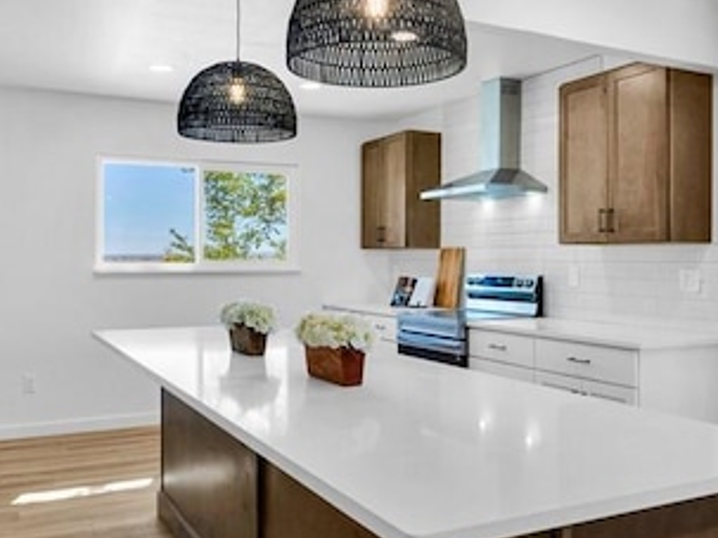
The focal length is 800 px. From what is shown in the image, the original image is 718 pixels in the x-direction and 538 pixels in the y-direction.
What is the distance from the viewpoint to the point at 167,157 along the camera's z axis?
6039 millimetres

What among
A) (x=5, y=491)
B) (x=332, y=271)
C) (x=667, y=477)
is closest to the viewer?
(x=667, y=477)

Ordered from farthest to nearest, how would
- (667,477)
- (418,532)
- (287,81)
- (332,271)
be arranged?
(332,271) > (287,81) > (667,477) > (418,532)

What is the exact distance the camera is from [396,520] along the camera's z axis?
4.11 feet

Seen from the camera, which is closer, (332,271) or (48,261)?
(48,261)

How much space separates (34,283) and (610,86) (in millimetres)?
4028

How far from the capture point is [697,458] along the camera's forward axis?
1631 mm

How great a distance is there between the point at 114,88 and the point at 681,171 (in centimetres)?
372

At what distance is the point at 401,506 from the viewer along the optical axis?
1.32 metres

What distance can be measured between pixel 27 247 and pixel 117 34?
6.70ft

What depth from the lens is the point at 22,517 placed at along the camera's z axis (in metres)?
3.90

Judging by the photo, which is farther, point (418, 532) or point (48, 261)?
point (48, 261)

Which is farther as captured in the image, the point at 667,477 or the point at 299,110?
the point at 299,110

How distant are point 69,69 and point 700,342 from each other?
398cm

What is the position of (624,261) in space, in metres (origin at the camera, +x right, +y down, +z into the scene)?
(1.54, -0.04, 4.58)

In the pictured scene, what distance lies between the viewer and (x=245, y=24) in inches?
159

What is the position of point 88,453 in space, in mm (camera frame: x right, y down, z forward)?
(-1719, 1177, 5147)

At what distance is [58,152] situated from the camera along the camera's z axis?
18.7ft

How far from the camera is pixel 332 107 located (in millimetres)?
6224

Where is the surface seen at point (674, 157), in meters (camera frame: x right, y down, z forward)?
(1.59, -0.56, 3.97)

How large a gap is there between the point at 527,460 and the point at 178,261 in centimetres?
492

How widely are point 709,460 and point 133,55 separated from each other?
13.1 ft

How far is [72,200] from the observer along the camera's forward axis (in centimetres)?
575
